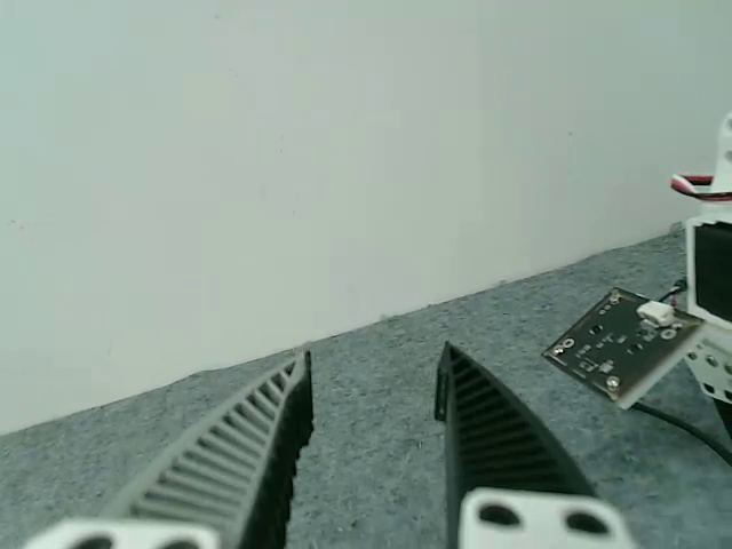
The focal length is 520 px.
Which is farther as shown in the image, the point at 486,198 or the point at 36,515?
the point at 486,198

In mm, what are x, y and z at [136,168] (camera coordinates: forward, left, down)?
(415, 182, -85)

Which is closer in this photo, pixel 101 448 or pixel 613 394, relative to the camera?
pixel 613 394

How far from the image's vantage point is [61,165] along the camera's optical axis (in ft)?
1.317

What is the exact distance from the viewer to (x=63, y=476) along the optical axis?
0.405 m

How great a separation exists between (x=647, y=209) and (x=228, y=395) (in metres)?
0.455

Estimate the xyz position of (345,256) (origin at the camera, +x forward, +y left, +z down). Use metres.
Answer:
(0.480, 0.017, -0.017)

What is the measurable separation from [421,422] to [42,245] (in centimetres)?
33.0

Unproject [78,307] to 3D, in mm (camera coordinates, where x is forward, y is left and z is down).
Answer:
(441, 243, 27)

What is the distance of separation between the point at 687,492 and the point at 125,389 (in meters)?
0.437

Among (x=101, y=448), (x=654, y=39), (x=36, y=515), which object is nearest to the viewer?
(x=36, y=515)

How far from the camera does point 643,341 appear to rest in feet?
0.734

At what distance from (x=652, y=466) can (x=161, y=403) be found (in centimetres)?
38.8

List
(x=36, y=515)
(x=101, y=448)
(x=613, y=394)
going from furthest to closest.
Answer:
1. (x=101, y=448)
2. (x=36, y=515)
3. (x=613, y=394)

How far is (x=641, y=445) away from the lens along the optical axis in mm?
296

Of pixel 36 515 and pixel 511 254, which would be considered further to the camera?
pixel 511 254

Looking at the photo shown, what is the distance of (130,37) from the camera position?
38.3 cm

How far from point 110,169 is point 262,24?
16.5 cm

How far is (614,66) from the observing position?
0.475 meters

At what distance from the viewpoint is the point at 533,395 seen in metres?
0.358

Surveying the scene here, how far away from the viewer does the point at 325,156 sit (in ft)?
1.459

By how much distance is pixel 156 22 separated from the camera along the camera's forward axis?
38.3 cm

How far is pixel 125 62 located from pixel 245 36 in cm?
9.1
